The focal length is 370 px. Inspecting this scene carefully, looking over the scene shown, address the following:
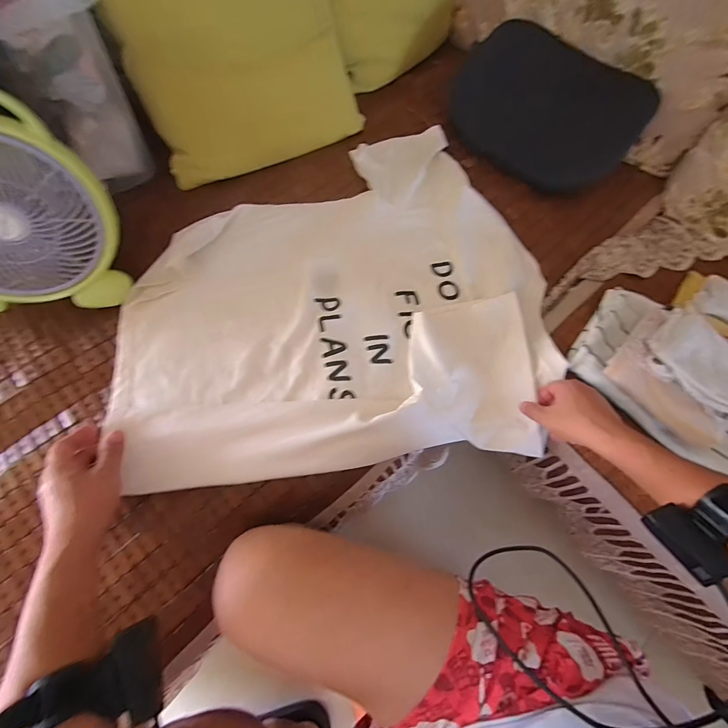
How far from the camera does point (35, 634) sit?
0.30 meters

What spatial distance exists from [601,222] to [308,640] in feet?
2.74

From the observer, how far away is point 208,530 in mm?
453

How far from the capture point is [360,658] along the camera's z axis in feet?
1.24

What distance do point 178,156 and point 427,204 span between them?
0.44 m

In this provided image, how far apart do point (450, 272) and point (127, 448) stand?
0.53 metres

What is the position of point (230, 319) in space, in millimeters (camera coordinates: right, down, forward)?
(-200, -67, 551)

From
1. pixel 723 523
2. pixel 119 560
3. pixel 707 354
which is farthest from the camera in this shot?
pixel 707 354

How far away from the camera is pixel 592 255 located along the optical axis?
2.246 ft

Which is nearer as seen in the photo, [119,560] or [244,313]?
[119,560]

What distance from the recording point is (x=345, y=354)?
55.1cm

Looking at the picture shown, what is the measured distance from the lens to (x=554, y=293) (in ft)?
2.16

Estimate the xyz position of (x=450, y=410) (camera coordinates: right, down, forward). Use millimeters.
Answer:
(136, 72, 574)

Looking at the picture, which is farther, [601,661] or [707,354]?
[707,354]

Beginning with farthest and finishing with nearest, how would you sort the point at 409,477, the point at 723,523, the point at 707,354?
the point at 409,477 > the point at 707,354 > the point at 723,523

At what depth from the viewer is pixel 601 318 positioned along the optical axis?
56.8 centimetres

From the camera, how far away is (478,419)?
0.59 m

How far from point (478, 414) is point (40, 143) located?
66.2 cm

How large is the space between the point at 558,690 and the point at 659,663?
55.5 cm

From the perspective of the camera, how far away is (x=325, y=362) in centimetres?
54.3

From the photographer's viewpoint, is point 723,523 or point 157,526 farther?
point 157,526

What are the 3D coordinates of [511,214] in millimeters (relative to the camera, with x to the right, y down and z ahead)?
(270, -274, 674)

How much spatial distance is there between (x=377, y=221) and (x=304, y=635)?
571 millimetres
